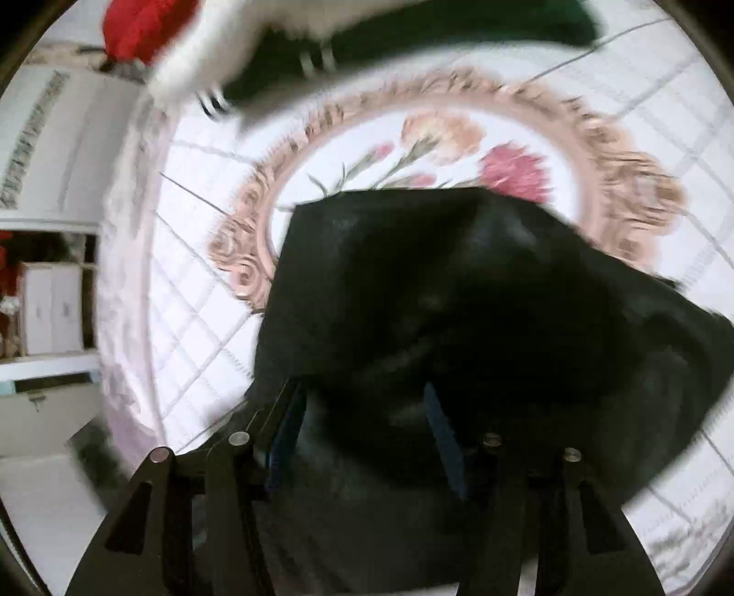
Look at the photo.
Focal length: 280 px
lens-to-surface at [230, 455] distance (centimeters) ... 6
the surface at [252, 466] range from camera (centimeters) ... 6
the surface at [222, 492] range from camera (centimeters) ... 5
